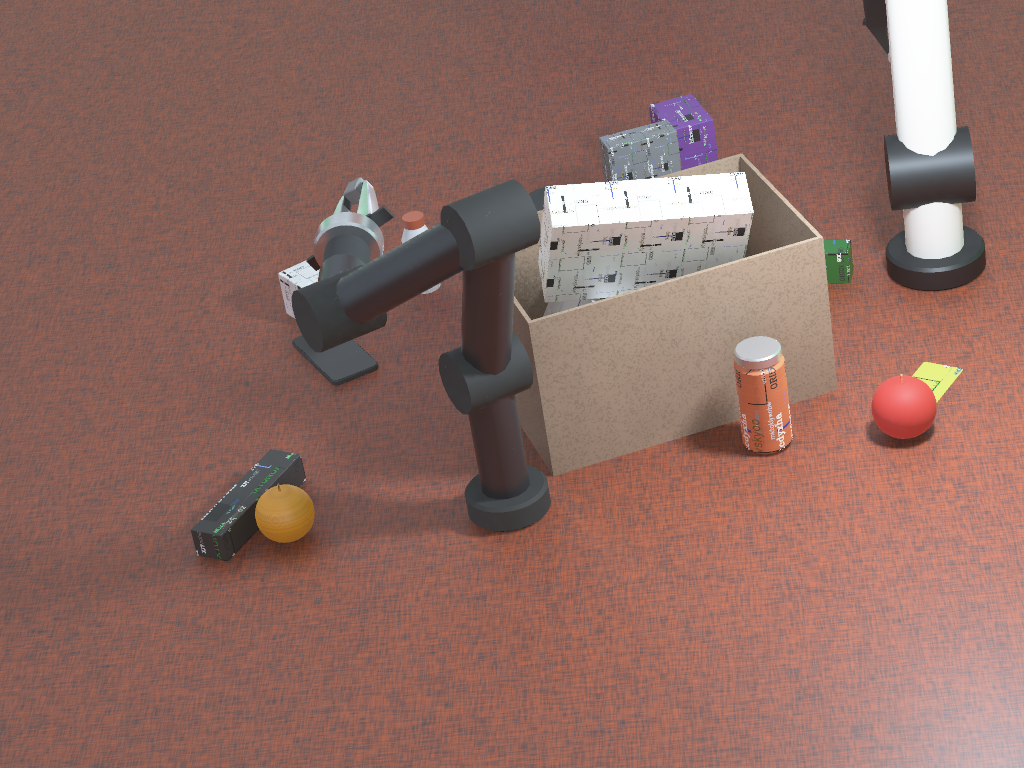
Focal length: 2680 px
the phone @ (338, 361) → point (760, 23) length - 1.11 metres
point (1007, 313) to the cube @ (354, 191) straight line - 0.86 metres
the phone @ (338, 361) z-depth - 3.58 metres
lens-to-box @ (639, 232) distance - 3.20 metres
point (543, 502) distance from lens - 3.20 metres
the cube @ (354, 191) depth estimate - 3.28 metres
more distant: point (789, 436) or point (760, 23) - point (760, 23)
